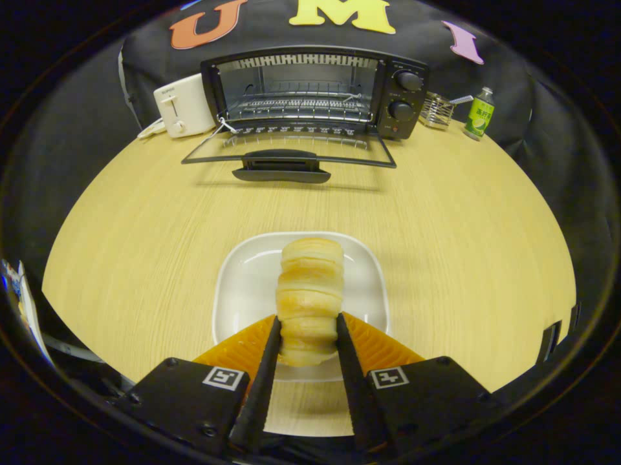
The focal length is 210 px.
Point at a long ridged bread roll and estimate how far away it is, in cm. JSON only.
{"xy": [310, 290], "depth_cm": 12.8}
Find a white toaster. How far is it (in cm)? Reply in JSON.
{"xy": [184, 105], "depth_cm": 25.1}
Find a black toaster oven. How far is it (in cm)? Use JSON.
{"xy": [314, 90], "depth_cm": 36.5}
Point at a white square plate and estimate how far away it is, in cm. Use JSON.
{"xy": [242, 283], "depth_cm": 17.1}
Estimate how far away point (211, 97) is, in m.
0.22
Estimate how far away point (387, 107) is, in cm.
23.1
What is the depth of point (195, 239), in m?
0.19
